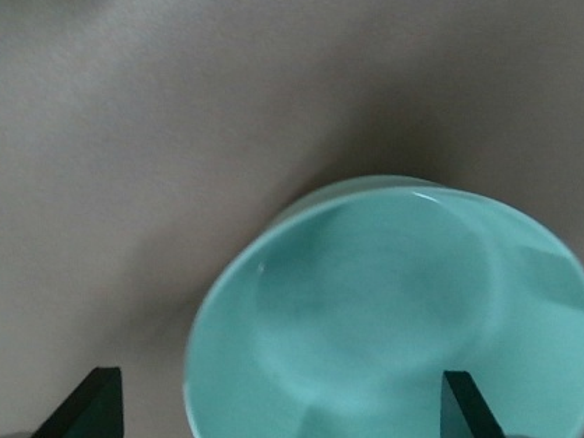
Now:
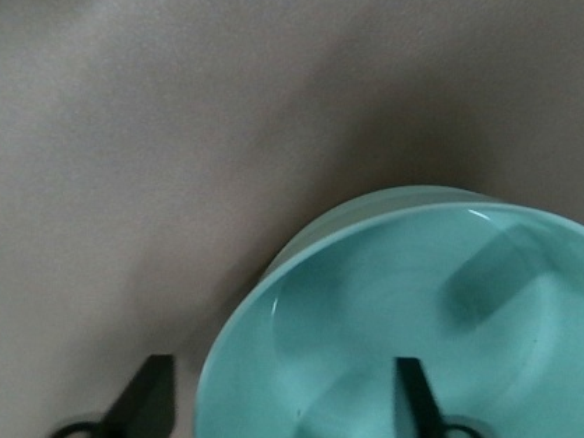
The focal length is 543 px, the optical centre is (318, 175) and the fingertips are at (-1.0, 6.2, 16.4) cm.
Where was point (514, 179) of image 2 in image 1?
[478, 169]
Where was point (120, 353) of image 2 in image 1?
[119, 319]
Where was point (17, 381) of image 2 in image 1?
[25, 346]
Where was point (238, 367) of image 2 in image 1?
[223, 332]
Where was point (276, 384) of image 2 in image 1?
[257, 350]
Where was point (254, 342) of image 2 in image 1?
[238, 310]
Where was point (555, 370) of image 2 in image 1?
[502, 341]
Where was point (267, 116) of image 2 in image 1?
[255, 110]
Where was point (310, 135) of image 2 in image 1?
[295, 127]
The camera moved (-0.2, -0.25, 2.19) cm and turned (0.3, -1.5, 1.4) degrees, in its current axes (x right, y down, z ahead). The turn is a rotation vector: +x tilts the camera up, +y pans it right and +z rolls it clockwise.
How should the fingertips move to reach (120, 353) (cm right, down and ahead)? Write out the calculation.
Same point in image 1: (119, 319)
Lens distortion: small
With the camera's turn undone = (119, 319) rotated by (-0.3, 1.5, -1.4) degrees = (138, 325)
Shift in y = 325 − 353 = -28 px
Pixels from centre = 325 − 175 = 150 px
Depth = (focal length × move down − pixels from centre × move ahead) / shift = (543 × (-0.25) − 150 × 2.19) / (-28) = (-135.75 − 328.5) / (-28) = -464.25 / (-28) = 16.6 cm
Right of the camera = (x − centre x) × depth / focal length = (120 − 318) × 16.6 / 543 = -6.1 cm
Down from the camera = (y − centre y) × depth / focal length = (353 − 175) × 16.6 / 543 = 5.4 cm
Offset = (right, down, depth) − fingertips = (-6.1, 5.4, 16.6) − (-1.0, 6.2, 16.4) = (-5.1, -0.8, 0.2) cm
Would closing now pinch that exact spot? no
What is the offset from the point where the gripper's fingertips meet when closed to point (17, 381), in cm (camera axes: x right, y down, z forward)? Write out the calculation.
Same point in image 1: (25, 346)
Lens distortion: small
With the camera's turn undone = (25, 346) rotated by (-0.3, 1.5, -1.4) degrees = (47, 354)
Shift in x = 47 − 17 = 30 px
Pixels from centre = 47 − 318 = -271 px
Depth = (focal length × move right − pixels from centre × move ahead) / shift = (543 × (-0.2) − (-271) × 2.19) / 30 = (-108.6 − (-593.49)) / 30 = 484.89 / 30 = 16.2 cm
Right of the camera = (x − centre x) × depth / focal length = (17 − 318) × 16.2 / 543 = -9.0 cm
Down from the camera = (y − centre y) × depth / focal length = (381 − 175) × 16.2 / 543 = 6.1 cm
Offset = (right, down, depth) − fingertips = (-9.0, 6.1, 16.2) − (-1.0, 6.2, 16.4) = (-8.0, -0.1, -0.2) cm
Would closing now pinch that exact spot? no
